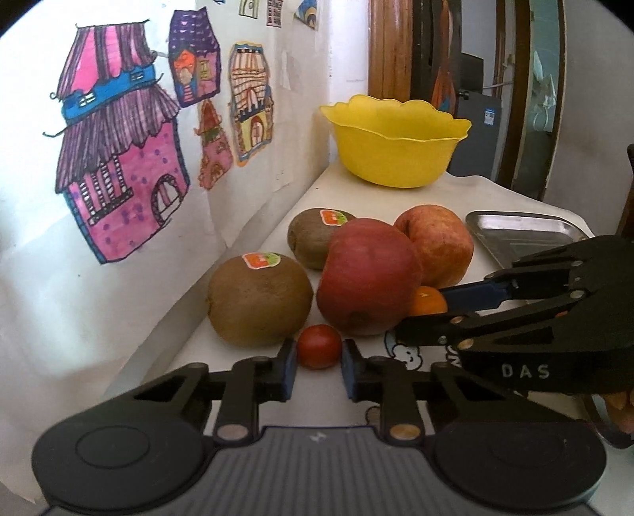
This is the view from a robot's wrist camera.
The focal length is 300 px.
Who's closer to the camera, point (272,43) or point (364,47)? point (272,43)
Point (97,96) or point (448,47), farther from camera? point (448,47)
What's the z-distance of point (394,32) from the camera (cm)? 36.3
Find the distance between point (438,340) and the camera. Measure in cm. 13.9
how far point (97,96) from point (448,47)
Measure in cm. 116.8
